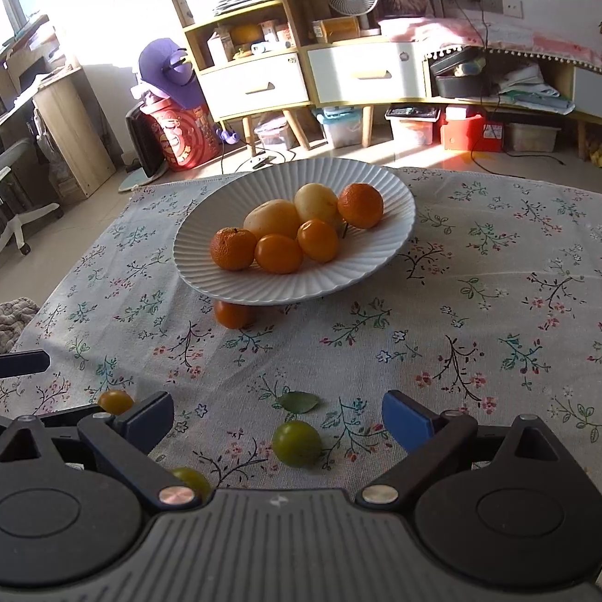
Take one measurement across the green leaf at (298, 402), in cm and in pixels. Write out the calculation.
Real span ≈ 2.6 cm
Edges: (278, 399), (318, 406)
Apparent span = √((318 − 278)² + (406 − 399)²) = 41 px
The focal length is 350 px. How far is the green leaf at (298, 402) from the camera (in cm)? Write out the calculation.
Distance = focal length × real span ÷ apparent span = 350 × 2.6 ÷ 41 = 22.2 cm
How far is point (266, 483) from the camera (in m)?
0.18
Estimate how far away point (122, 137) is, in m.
1.59
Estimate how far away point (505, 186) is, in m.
0.30
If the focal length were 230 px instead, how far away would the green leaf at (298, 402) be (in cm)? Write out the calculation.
Distance = focal length × real span ÷ apparent span = 230 × 2.6 ÷ 41 = 14.6 cm
